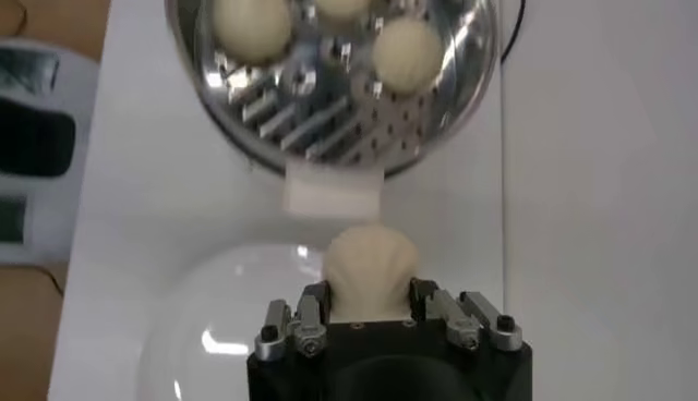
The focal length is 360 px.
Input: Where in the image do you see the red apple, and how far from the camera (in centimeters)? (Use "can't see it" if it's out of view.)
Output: can't see it
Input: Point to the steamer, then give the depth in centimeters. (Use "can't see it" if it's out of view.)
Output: (x=338, y=82), 38.1cm
